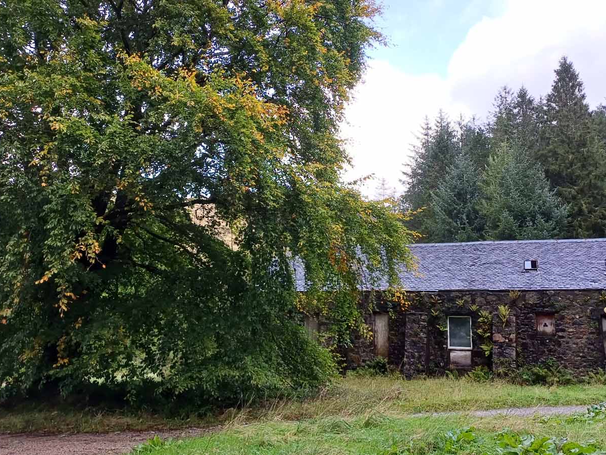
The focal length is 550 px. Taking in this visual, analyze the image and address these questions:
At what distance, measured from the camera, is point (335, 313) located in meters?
11.7

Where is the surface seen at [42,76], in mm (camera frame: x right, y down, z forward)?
(-4092, -2378, 9018)

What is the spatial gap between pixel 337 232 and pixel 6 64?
6.36m

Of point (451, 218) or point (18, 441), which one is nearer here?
point (18, 441)

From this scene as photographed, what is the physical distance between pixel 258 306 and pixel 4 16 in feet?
22.0

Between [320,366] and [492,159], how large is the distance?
2713 cm

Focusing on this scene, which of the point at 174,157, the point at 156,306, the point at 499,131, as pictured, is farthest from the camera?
the point at 499,131

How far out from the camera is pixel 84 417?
34.3ft

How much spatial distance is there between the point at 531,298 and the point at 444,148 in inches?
1024

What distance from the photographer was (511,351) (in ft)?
53.3

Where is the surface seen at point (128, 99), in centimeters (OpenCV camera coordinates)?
(-303, -223, 987)

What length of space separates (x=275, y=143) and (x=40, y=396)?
7.14m

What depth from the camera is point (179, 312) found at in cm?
1064

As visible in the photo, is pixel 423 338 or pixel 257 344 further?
pixel 423 338

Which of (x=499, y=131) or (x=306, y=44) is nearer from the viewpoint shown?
(x=306, y=44)

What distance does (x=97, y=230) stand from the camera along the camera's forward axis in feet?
37.0

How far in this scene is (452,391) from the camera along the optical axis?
13.4 meters

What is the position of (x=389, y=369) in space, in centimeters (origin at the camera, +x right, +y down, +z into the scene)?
(281, 461, 1777)

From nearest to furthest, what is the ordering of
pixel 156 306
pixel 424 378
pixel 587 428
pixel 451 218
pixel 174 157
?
pixel 587 428 → pixel 174 157 → pixel 156 306 → pixel 424 378 → pixel 451 218

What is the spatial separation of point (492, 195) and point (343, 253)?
75.1ft

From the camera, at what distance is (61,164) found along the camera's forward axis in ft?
30.0

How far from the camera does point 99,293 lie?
11.1 m

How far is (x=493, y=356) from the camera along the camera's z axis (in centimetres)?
1638
